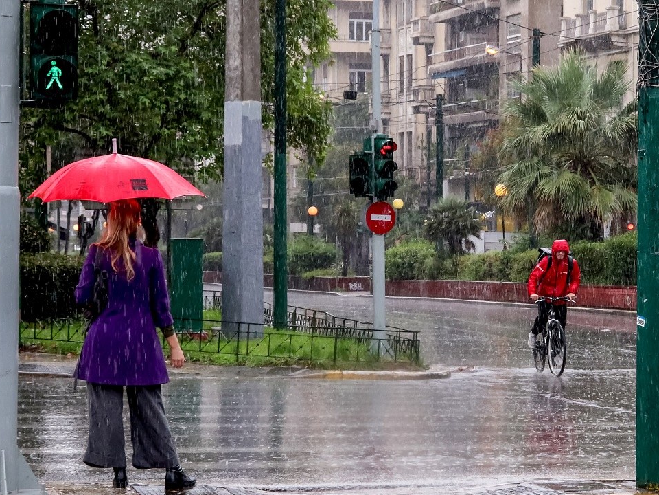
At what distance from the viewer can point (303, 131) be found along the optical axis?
2865cm

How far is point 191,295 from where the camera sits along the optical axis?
21.2m

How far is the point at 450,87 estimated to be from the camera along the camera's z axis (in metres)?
67.6

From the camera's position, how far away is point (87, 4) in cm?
2494

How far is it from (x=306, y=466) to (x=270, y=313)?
19.0 m

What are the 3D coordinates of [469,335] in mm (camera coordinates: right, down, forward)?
(3145, 1986, 26869)

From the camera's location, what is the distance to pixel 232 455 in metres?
10.0

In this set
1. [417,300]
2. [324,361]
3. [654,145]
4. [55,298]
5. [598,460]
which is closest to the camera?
[654,145]

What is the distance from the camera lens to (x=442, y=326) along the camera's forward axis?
29.9 metres

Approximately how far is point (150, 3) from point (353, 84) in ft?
154

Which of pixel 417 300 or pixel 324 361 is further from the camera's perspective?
pixel 417 300

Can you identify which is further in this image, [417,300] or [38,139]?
[417,300]

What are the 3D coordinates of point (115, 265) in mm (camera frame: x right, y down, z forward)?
(-1344, 110, 7558)

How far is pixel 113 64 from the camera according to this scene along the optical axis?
2452 cm

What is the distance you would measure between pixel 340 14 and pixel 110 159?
72.7 metres

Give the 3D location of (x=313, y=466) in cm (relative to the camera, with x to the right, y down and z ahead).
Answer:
(-13, 175, 960)

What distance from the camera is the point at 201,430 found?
11.5m

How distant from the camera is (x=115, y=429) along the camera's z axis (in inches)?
299

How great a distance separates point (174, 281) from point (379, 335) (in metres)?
3.92

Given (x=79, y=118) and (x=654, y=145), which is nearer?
(x=654, y=145)

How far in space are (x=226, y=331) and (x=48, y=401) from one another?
7.35 m

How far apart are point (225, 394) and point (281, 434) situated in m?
3.48

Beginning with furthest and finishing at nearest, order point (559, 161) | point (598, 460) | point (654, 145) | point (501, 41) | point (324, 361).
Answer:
point (501, 41)
point (559, 161)
point (324, 361)
point (598, 460)
point (654, 145)
